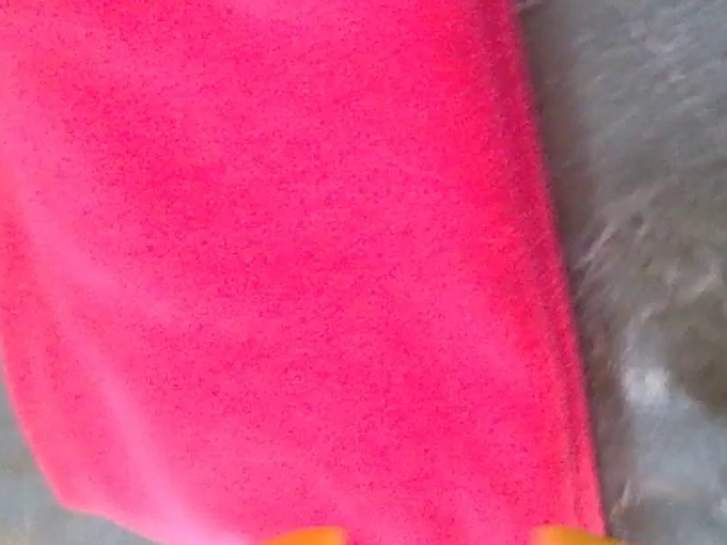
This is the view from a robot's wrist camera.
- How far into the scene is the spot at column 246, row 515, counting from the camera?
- ~14.5 cm
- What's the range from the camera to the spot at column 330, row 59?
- ~9.9 cm
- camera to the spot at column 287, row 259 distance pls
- ~11.9 cm
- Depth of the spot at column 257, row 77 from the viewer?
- ~10.7 cm
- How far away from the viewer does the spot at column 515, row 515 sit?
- ~11.2 cm
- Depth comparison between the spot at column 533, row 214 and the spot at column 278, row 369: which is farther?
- The spot at column 278, row 369
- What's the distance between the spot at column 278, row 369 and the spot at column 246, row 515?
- ~3.7 cm
